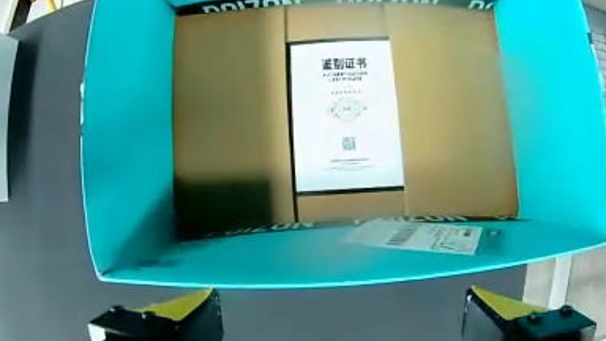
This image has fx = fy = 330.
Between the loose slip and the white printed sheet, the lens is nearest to the loose slip.
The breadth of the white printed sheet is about 5 inches.
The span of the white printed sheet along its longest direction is 7 inches.
